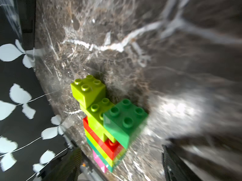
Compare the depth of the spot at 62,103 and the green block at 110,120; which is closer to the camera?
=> the green block at 110,120
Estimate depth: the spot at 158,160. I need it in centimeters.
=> 11.6 cm
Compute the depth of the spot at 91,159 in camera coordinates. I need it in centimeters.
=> 37.6 cm
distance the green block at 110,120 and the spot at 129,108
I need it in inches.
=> 0.9 in
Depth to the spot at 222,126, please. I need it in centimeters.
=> 6.2 cm
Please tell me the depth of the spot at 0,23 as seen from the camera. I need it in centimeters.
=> 49.8 cm
